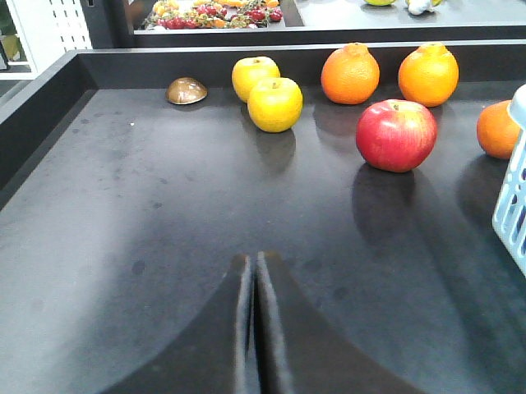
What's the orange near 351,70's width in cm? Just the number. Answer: 9.3
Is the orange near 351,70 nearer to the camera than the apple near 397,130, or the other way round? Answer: apple
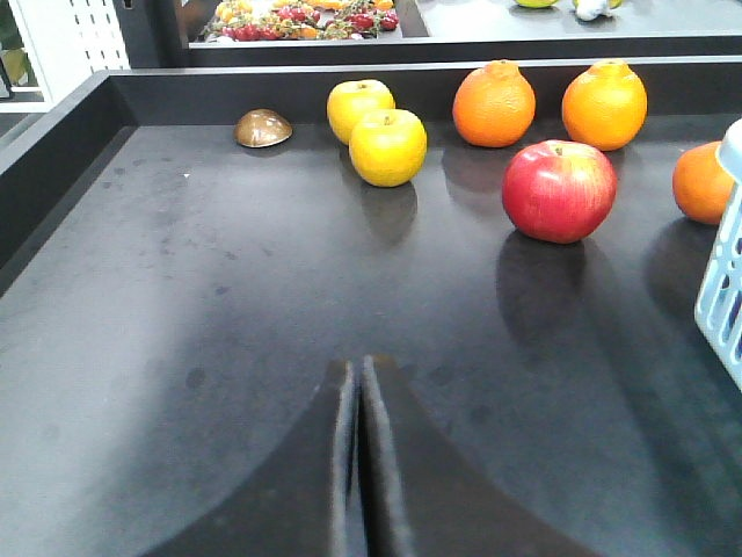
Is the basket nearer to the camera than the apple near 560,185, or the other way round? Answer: basket
